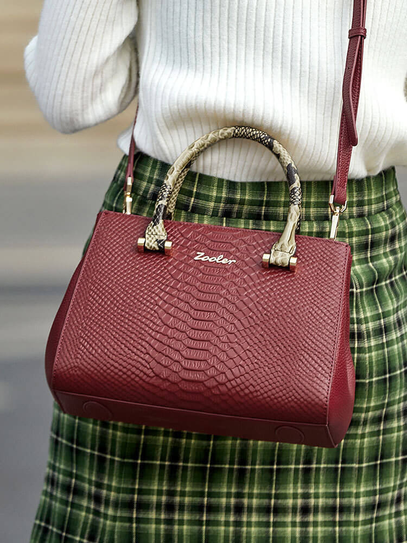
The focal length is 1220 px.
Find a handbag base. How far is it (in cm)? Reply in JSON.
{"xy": [194, 420], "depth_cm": 113.1}
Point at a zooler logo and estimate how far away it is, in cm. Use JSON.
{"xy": [213, 258], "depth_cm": 115.3}
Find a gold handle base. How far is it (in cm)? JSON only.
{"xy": [291, 261], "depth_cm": 113.3}
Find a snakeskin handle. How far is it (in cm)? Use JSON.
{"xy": [183, 168], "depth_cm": 119.4}
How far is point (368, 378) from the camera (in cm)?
125.4
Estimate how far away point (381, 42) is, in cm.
120.6
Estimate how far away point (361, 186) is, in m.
1.262
